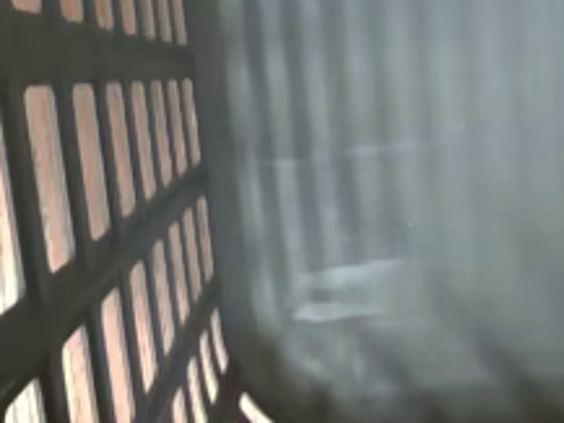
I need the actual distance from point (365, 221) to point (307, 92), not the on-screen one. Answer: About 4.7 centimetres.
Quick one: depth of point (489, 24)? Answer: It's 27.5 centimetres away.
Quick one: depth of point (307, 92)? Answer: Approximately 27.8 centimetres.
